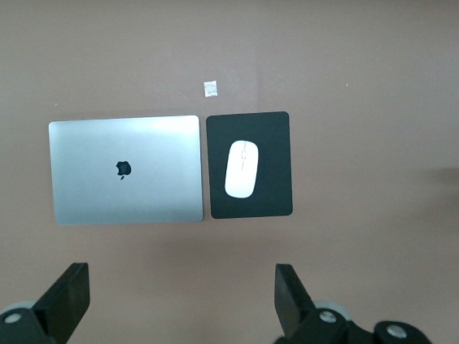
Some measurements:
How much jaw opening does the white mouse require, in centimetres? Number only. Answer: 5.6
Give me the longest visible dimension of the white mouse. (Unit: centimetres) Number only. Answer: 11.5
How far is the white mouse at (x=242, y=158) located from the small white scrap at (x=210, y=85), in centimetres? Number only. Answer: 15.8
